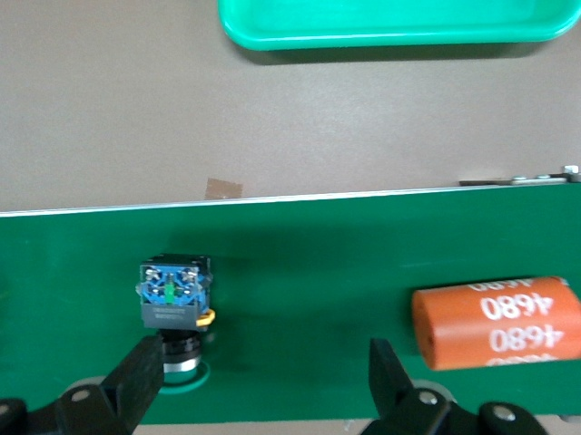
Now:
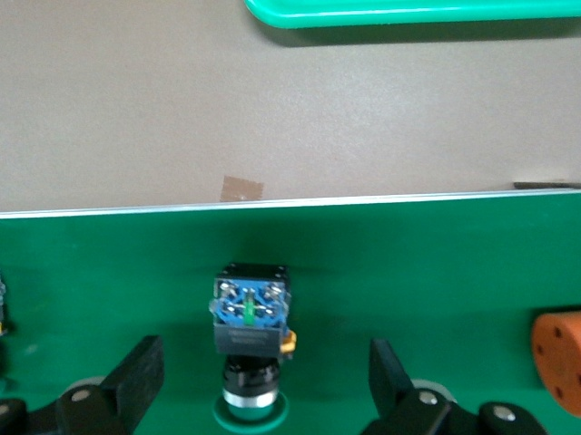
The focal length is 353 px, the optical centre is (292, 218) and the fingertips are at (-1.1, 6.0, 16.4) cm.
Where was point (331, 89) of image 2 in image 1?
[301, 101]
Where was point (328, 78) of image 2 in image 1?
[297, 92]
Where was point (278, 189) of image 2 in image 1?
[255, 189]
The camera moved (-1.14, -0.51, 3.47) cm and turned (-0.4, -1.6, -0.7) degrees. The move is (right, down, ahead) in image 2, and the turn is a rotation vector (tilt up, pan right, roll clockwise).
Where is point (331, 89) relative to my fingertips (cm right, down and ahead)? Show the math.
Same point in image 1: (301, 101)
Lens distortion: small
Corrected for the turn = (301, 101) rotated by (0.4, 1.6, 0.7) degrees = (312, 98)
Disparity in x = 312 − 331 = -19 px
Pixels from centre = 312 − 292 = 20 px
Depth = (focal length × move right − pixels from centre × move ahead) / disparity = (353 × (-1.14) − 20 × 3.47) / (-19) = (-402.42 − 69.4) / (-19) = -471.82 / (-19) = 24.8 cm
Right of the camera = (x − centre x) × depth / focal length = (331 − 292) × 24.8 / 353 = 2.7 cm
Down from the camera = (y − centre y) × depth / focal length = (89 − 218) × 24.8 / 353 = -9.1 cm
Offset = (right, down, depth) − fingertips = (2.7, -9.1, 24.8) − (-1.1, 6.0, 16.4) = (3.8, -15.1, 8.4) cm
If I closed now, would that point be between the fingertips? no
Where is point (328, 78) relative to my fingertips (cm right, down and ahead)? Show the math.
Same point in image 1: (297, 92)
Lens distortion: small
Corrected for the turn = (297, 92) rotated by (0.4, 1.6, 0.7) degrees = (308, 89)
Disparity in x = 308 − 328 = -20 px
Pixels from centre = 308 − 292 = 16 px
Depth = (focal length × move right − pixels from centre × move ahead) / disparity = (353 × (-1.14) − 16 × 3.47) / (-20) = (-402.42 − 55.52) / (-20) = -457.94 / (-20) = 22.9 cm
Right of the camera = (x − centre x) × depth / focal length = (328 − 292) × 22.9 / 353 = 2.3 cm
Down from the camera = (y − centre y) × depth / focal length = (78 − 218) × 22.9 / 353 = -9.1 cm
Offset = (right, down, depth) − fingertips = (2.3, -9.1, 22.9) − (-1.1, 6.0, 16.4) = (3.4, -15.1, 6.5) cm
If I closed now, would that point be between the fingertips? no
